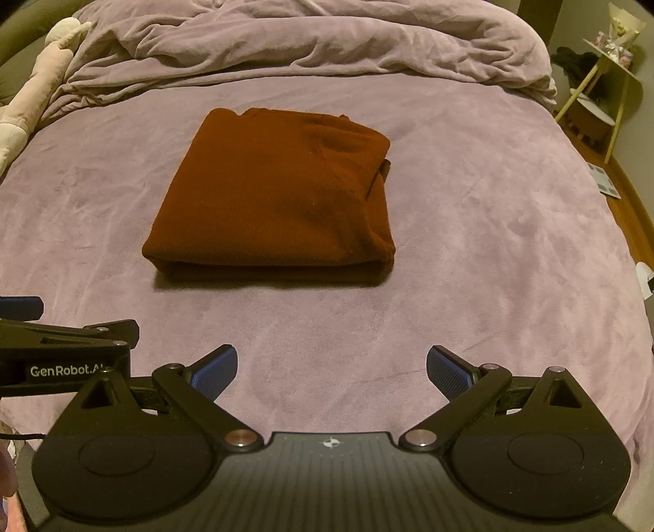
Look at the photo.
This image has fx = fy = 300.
In the actual world, the point at (434, 91) is how far from the crumpled lilac duvet located at (310, 46) in centimetres? 25.7 centimetres
How far would I have to move to get from the point at (155, 383) to the point at (164, 243) in a straight line in centimetres? 20.3 centimetres
What's the distance from my viewpoint to the crumpled lilac duvet located at (310, 46) in centimetres? 47.5 centimetres
Find the real distance, not the image one, between the point at (311, 86) and the point at (167, 67). Report lengths in centimetres. 35.9 centimetres
How far does the point at (421, 67) sit from the point at (358, 238) in centimetres? 50.1 centimetres
Tell me the distance from the camera to the point at (155, 383). Report lengths in centimetres. 7.5 centimetres
